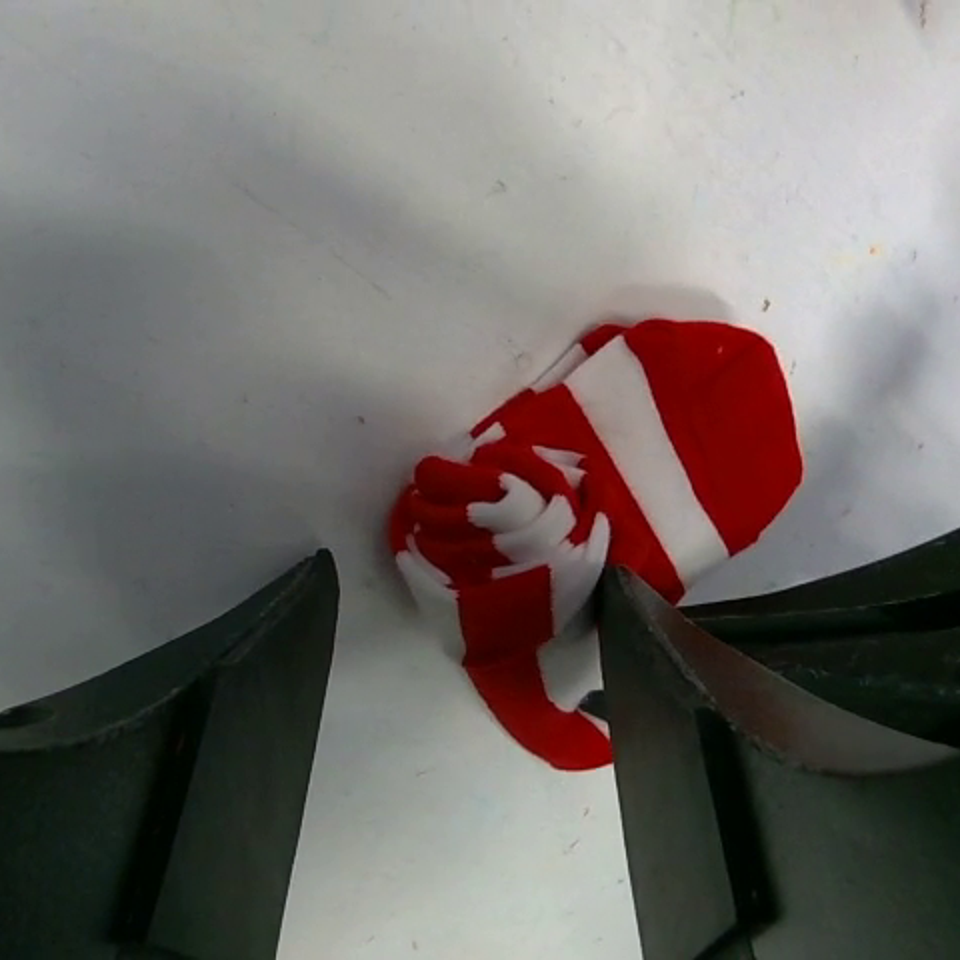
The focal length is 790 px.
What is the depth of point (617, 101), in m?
0.146
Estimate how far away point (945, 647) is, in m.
0.157
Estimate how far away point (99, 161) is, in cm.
10.3
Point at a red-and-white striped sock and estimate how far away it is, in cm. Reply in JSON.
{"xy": [649, 459], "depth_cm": 17.9}
